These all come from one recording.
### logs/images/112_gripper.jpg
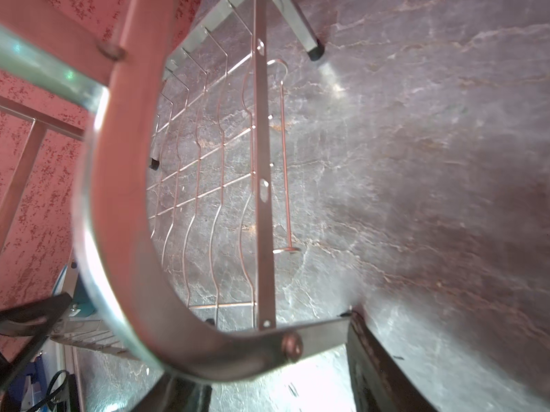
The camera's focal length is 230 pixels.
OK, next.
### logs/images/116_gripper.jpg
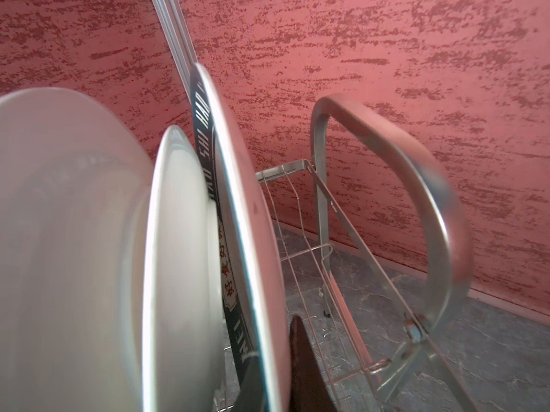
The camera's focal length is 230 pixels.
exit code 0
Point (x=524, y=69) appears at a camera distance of 23.9 centimeters.
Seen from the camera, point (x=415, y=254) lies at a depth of 48.5 centimeters.
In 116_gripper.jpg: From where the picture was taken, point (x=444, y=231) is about 9.6 centimeters away.
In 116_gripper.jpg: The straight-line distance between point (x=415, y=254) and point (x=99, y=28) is 68.3 centimeters.
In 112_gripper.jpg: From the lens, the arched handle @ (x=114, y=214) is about 5.1 centimeters away.
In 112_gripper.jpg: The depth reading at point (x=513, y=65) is 12.9 centimeters.
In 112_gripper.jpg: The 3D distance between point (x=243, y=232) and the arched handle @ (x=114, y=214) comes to 18.6 centimeters.
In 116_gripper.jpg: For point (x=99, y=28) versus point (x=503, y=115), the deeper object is point (x=99, y=28).
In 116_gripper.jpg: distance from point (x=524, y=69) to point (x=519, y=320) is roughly 39.2 centimeters
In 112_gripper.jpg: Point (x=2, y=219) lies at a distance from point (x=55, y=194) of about 26.6 centimeters.
